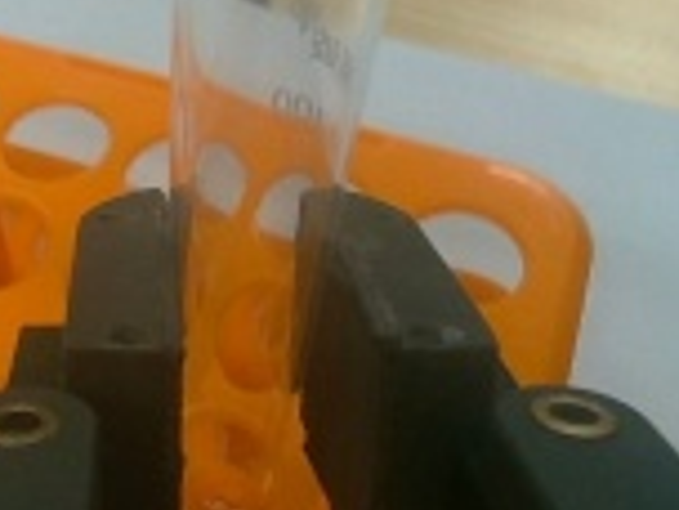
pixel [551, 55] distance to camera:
0.280 m
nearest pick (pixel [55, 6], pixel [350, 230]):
Pixel [350, 230]
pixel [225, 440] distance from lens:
0.098 m
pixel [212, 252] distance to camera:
0.082 m
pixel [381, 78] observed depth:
0.242 m
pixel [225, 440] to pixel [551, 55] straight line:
0.207 m
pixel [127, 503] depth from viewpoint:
0.078 m
